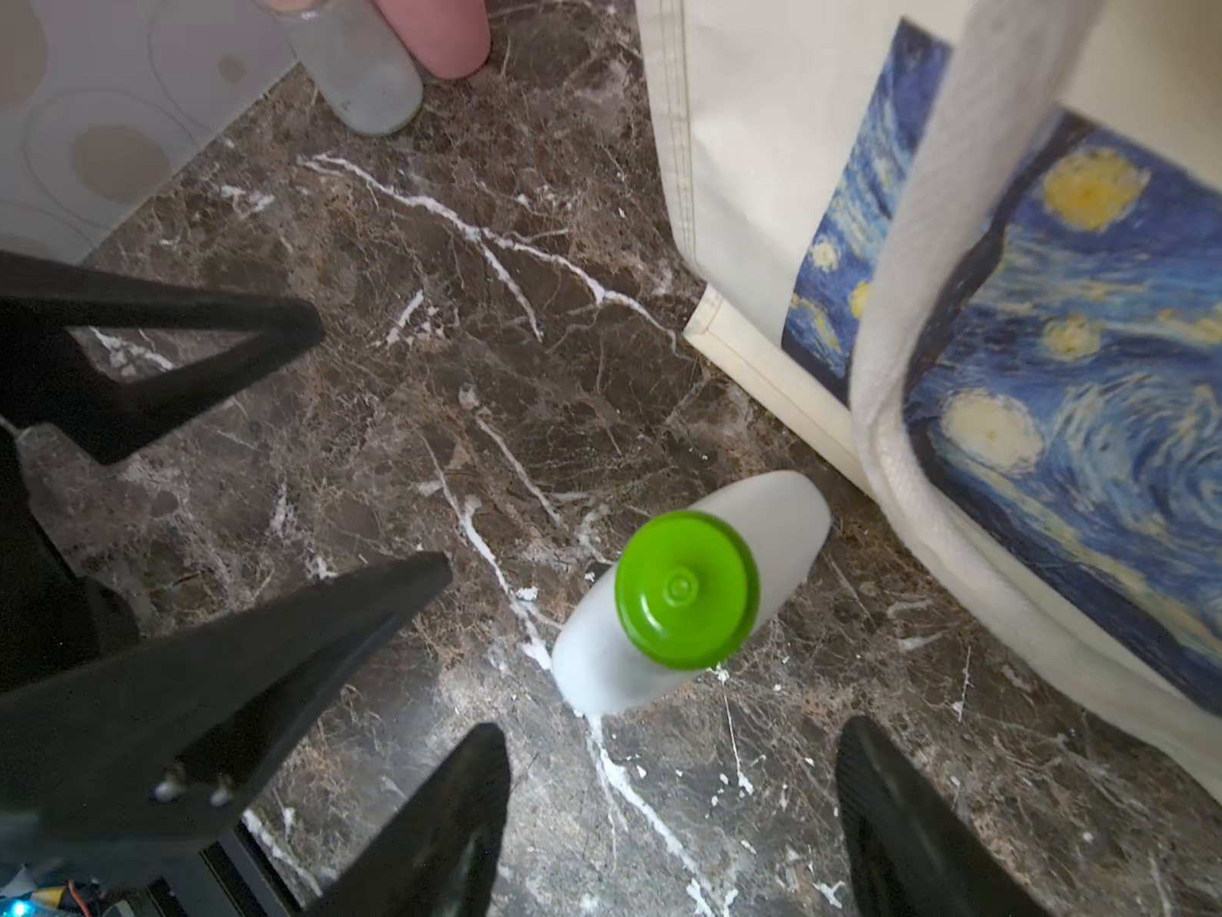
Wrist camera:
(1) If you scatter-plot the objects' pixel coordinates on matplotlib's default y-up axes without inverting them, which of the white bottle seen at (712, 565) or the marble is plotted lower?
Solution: the marble
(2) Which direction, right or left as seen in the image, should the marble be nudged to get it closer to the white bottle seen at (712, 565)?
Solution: right
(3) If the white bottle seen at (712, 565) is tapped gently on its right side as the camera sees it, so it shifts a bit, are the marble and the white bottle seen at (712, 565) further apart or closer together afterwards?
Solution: closer together
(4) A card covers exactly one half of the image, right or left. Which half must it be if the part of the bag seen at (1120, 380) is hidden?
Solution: right
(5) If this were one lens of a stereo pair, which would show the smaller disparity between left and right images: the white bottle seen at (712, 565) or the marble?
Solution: the marble
